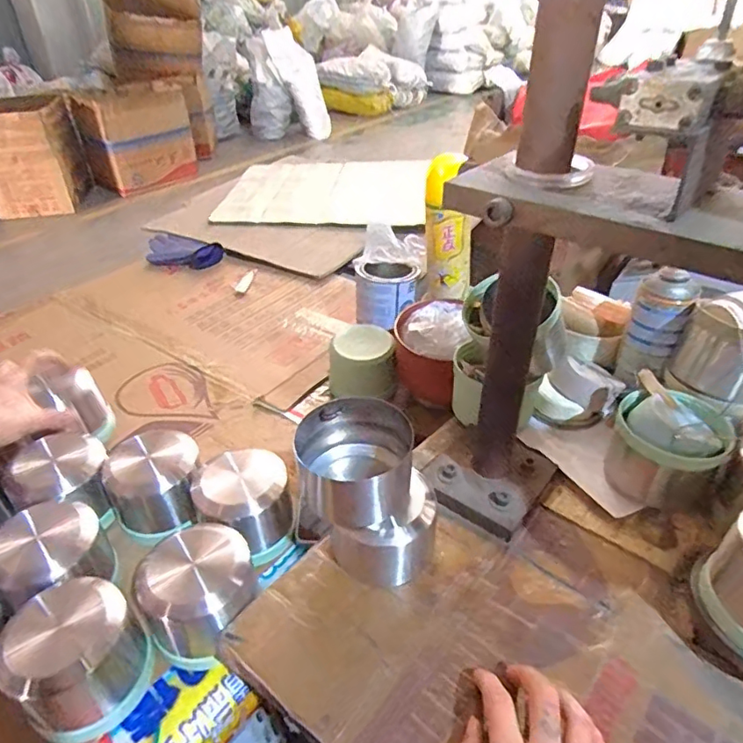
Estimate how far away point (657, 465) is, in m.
0.55
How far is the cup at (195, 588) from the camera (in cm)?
51.7
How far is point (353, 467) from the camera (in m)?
0.48
